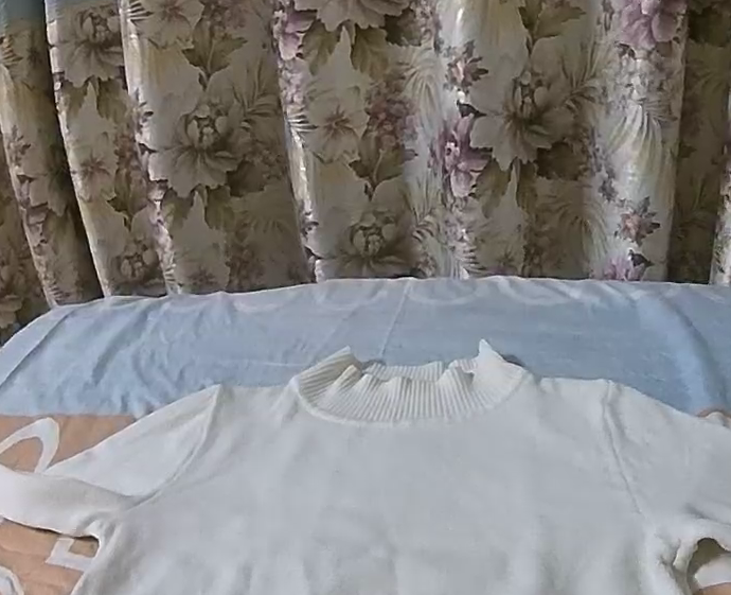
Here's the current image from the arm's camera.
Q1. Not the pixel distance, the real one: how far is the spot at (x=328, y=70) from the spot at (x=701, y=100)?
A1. About 467 mm.

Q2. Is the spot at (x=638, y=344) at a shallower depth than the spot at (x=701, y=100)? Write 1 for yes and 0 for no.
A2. 1

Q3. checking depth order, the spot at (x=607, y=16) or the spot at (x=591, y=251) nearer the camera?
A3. The spot at (x=607, y=16).

